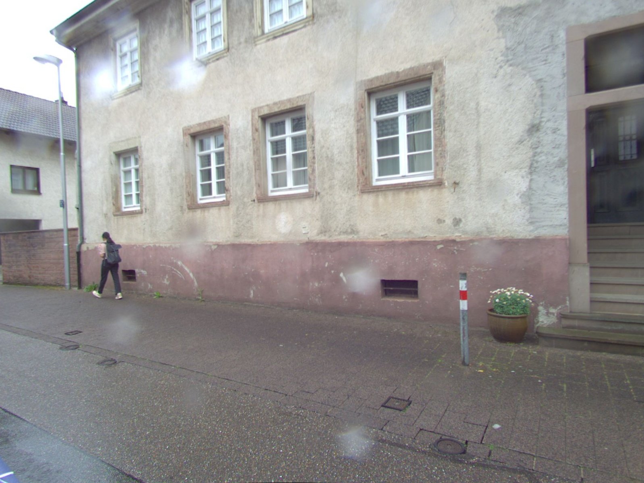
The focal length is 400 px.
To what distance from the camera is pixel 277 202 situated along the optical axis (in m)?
7.30

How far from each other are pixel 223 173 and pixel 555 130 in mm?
6289

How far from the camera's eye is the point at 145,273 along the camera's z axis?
9.23 meters

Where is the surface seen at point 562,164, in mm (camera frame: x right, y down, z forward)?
(2907, -905, 5115)

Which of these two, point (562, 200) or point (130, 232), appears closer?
point (562, 200)

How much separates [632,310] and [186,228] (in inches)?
297

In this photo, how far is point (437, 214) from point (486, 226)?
25.6 inches

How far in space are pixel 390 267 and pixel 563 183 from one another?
240 centimetres

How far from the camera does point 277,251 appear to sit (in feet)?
23.7

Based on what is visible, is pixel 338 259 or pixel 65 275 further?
pixel 65 275

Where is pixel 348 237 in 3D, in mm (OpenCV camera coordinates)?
(415, -62, 6576)

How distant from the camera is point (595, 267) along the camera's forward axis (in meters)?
5.02

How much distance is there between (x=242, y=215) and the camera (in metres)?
7.71

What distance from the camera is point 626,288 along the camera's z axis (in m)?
5.24

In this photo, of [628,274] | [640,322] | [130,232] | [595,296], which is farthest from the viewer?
[130,232]

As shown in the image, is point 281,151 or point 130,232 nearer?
point 281,151

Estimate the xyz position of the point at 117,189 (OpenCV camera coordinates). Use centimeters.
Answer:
(-527, -130, 997)

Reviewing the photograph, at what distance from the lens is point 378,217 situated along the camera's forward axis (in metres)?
6.30

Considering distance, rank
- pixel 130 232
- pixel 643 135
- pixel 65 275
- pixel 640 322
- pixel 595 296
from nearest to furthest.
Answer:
pixel 640 322
pixel 595 296
pixel 643 135
pixel 130 232
pixel 65 275

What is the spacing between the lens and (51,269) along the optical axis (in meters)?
11.5

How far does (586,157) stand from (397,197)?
2.30 metres

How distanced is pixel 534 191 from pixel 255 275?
468cm

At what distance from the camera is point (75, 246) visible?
11006 millimetres
